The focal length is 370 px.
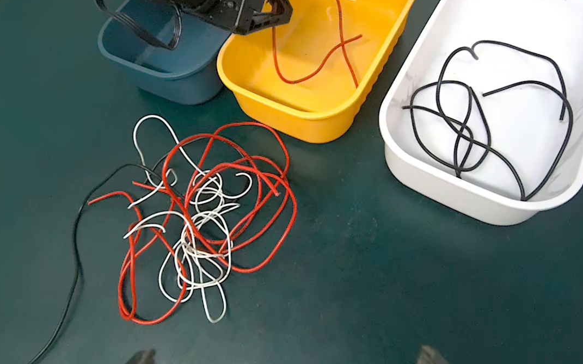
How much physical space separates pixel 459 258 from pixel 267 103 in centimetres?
21.9

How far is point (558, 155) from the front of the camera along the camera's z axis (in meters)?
0.332

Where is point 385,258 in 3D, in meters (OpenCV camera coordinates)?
(0.086, 0.064, 0.340)

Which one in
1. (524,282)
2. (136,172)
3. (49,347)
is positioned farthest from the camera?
(136,172)

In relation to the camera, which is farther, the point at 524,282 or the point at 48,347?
the point at 48,347

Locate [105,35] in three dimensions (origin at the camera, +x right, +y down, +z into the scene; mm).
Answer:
(-228, -169, 435)

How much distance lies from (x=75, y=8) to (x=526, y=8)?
0.637 m

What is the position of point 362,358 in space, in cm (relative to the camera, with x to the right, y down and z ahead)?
(5.8, 13.3, 30.6)

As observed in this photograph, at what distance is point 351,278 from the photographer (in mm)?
336

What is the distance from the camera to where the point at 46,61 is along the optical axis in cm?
52.3

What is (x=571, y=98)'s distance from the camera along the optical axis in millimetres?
373

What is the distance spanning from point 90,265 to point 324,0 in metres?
0.420

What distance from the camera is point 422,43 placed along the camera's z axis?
36.5 cm

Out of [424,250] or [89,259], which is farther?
[89,259]

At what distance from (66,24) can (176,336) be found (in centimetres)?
49.5

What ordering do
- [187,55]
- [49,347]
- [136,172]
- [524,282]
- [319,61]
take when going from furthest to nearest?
[187,55]
[319,61]
[136,172]
[49,347]
[524,282]

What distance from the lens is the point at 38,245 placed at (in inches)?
15.33

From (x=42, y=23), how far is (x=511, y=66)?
67.7 cm

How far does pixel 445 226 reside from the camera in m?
0.347

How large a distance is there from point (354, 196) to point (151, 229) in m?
0.213

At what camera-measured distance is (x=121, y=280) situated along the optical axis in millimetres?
358

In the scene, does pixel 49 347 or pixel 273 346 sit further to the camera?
pixel 49 347

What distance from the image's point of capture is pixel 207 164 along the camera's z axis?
41.0 cm
